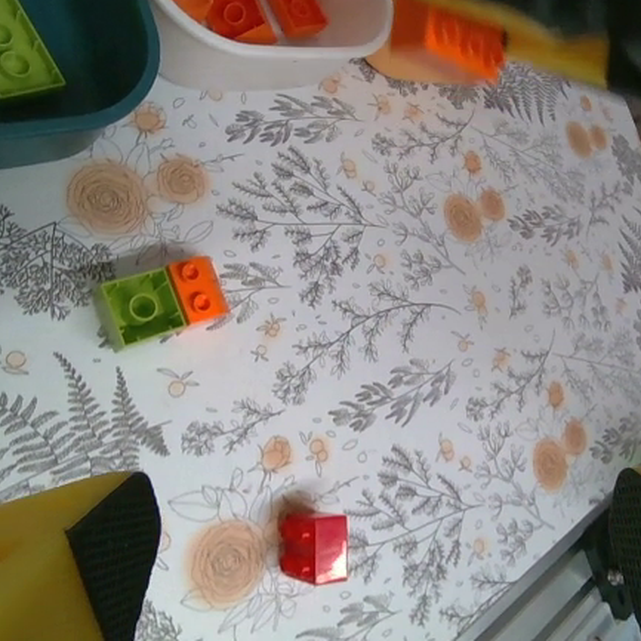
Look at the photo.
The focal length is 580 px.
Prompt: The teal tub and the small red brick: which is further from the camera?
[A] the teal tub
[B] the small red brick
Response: B

